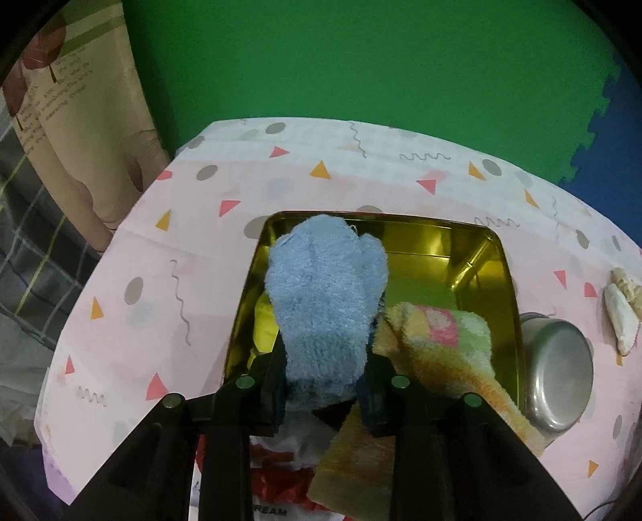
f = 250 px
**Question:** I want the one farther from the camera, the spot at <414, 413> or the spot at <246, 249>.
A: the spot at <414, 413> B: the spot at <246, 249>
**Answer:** B: the spot at <246, 249>

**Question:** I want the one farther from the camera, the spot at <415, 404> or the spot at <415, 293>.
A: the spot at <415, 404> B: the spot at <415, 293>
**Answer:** B: the spot at <415, 293>

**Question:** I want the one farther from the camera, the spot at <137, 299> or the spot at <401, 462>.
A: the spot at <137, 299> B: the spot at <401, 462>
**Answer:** A: the spot at <137, 299>

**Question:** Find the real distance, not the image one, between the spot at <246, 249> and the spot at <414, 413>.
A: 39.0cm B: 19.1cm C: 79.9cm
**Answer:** B: 19.1cm

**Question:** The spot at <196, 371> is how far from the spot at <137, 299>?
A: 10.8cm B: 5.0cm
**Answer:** A: 10.8cm

